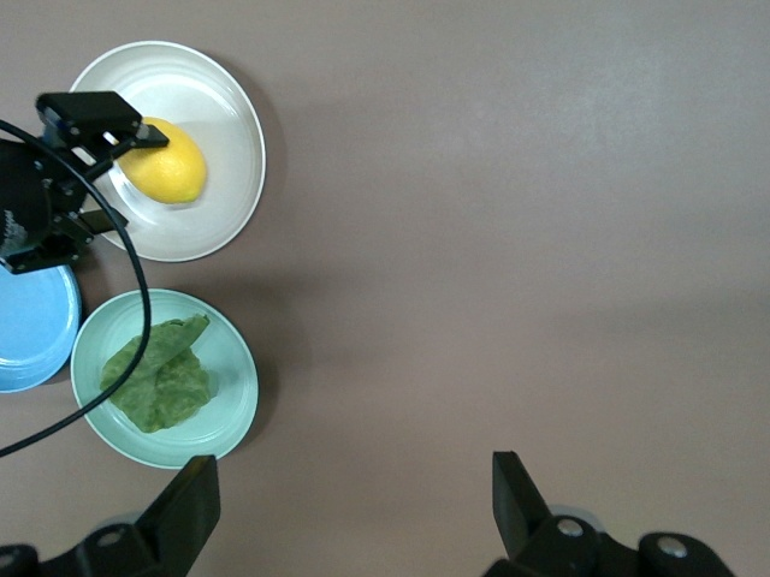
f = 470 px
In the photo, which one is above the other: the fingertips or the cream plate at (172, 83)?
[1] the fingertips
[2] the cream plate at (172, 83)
[2] the cream plate at (172, 83)
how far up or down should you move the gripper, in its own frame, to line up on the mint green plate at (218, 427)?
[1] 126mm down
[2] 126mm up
[1] 126mm down
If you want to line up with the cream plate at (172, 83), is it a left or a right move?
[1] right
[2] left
[2] left
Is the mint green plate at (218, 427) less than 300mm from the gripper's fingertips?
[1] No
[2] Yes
[1] No
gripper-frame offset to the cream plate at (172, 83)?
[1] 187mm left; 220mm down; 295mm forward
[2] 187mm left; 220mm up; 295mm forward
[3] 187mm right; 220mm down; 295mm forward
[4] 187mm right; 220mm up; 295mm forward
[2] 187mm left; 220mm up; 295mm forward
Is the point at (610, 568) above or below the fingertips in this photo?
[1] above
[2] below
[2] below
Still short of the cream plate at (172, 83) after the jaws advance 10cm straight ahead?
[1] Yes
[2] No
[1] Yes
